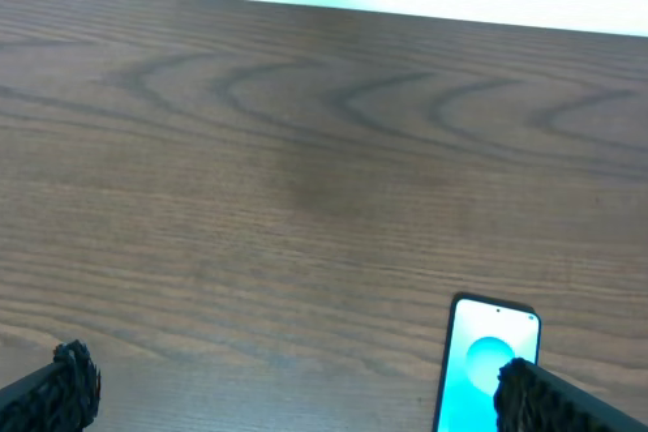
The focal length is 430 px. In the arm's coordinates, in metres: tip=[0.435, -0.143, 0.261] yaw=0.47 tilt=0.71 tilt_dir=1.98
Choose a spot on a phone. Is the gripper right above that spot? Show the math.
Phone: at (494, 328)
Going straight down, the gripper lands at: (280, 354)
Offset right in the picture ≈ 0.179 m
Offset up in the picture ≈ 0.022 m
Picture right, in the arm's axes = (cos(yaw), sin(yaw)) = (cos(0.47), sin(0.47)) = (0.892, 0.453)
Picture up, in the arm's axes = (-sin(yaw), cos(yaw)) = (-0.453, 0.892)
Move = offset right × picture right + offset up × picture up = 0.179 × (0.892, 0.453) + 0.022 × (-0.453, 0.892) = (0.150, 0.101) m
Goal = tip + move = (0.435, -0.143) + (0.150, 0.101) = (0.585, -0.042) m
Length of the move = √(0.150² + 0.101²) = 0.181 m
Lined up (within 0.02 m)? 0.181 ≥ 0.02, so no
